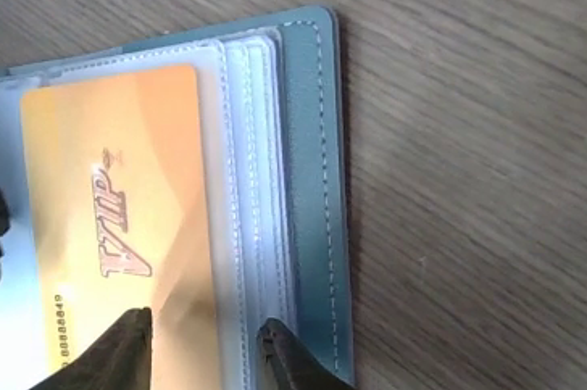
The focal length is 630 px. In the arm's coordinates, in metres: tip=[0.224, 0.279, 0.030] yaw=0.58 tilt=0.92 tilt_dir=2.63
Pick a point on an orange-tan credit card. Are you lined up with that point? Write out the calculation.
Orange-tan credit card: pixel (110, 144)
Spot straight below the gripper: (212, 324)
Error right in the image ≈ -0.027 m
Error up in the image ≈ 0.044 m
Image right, in the arm's axes = (cos(yaw), sin(yaw)) = (cos(0.58), sin(0.58)) = (0.836, 0.548)
Image up, in the arm's axes = (-sin(yaw), cos(yaw)) = (-0.548, 0.836)
Move = error right * image right + error up * image up = -0.027 * (0.836, 0.548) + 0.044 * (-0.548, 0.836) = (-0.047, 0.022) m
Target = tip + move = (0.224, 0.279) + (-0.047, 0.022) = (0.177, 0.301) m
Length of the move = sqrt((-0.047)^2 + 0.022^2) = 0.052 m
Lined up (within 0.02 m)? 0.052 >= 0.02, so no
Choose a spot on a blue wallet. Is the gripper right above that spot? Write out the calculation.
Blue wallet: pixel (268, 76)
Spot straight below the gripper: (212, 324)
Error right in the image ≈ 0.015 m
Error up in the image ≈ 0.058 m
Image right, in the arm's axes = (cos(yaw), sin(yaw)) = (cos(0.58), sin(0.58)) = (0.836, 0.548)
Image up, in the arm's axes = (-sin(yaw), cos(yaw)) = (-0.548, 0.836)
Move = error right * image right + error up * image up = 0.015 * (0.836, 0.548) + 0.058 * (-0.548, 0.836) = (-0.019, 0.057) m
Target = tip + move = (0.224, 0.279) + (-0.019, 0.057) = (0.205, 0.336) m
Length of the move = sqrt((-0.019)^2 + 0.057^2) = 0.060 m
Lined up (within 0.02 m)? 0.060 >= 0.02, so no
